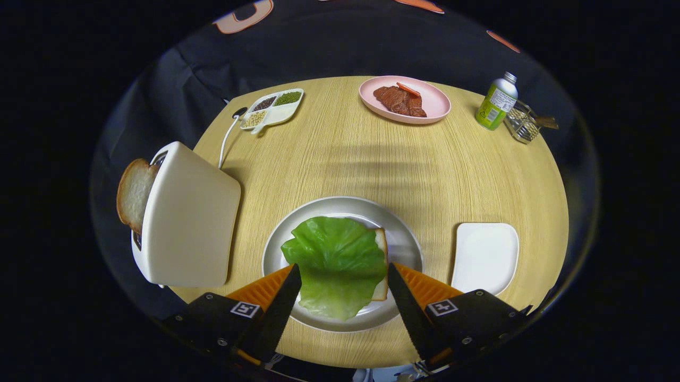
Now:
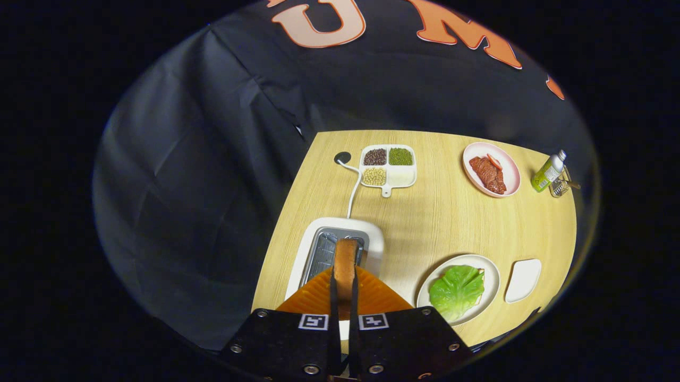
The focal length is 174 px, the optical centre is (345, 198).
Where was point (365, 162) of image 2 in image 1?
[254, 110]
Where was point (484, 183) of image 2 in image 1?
[387, 107]
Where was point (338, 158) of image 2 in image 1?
[236, 114]
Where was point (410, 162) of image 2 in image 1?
[295, 100]
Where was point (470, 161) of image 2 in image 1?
[374, 91]
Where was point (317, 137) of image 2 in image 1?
[230, 102]
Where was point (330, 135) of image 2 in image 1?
[240, 98]
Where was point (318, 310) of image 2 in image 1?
on the gripper
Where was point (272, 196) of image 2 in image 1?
hidden
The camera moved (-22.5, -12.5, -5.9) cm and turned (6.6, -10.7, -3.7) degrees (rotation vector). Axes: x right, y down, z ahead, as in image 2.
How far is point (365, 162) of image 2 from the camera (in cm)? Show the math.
Match in image 1: (254, 110)
Lens distortion: too large to triangulate
Depth ≈ 50.9 cm
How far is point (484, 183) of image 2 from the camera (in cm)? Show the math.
Match in image 1: (387, 107)
Lens distortion: too large to triangulate
Depth ≈ 37.2 cm
